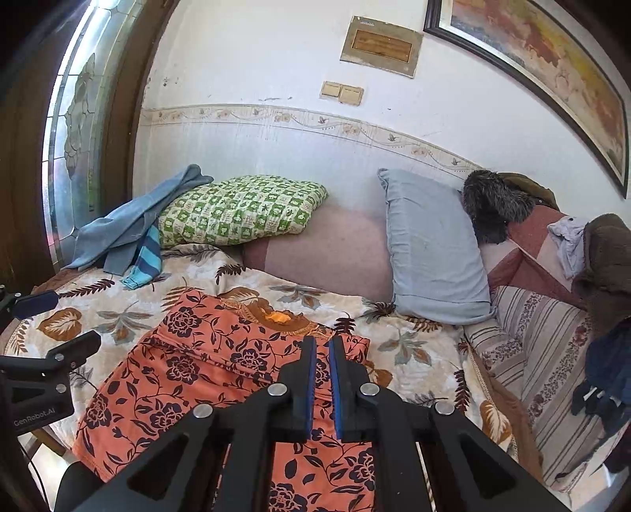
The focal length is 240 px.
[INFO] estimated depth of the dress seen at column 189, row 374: 366 millimetres
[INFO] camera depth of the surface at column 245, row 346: 462 millimetres
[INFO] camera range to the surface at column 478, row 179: 735 millimetres
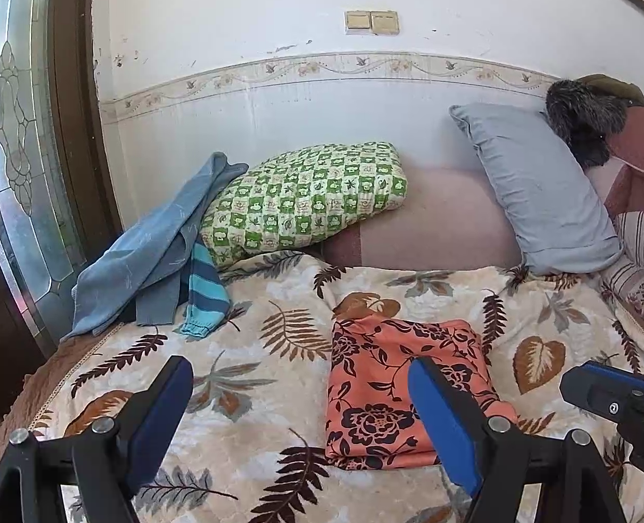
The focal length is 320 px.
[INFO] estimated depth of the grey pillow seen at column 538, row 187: 666 millimetres
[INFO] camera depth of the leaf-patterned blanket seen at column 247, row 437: 351 millimetres
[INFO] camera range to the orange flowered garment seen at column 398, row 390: 387 millimetres
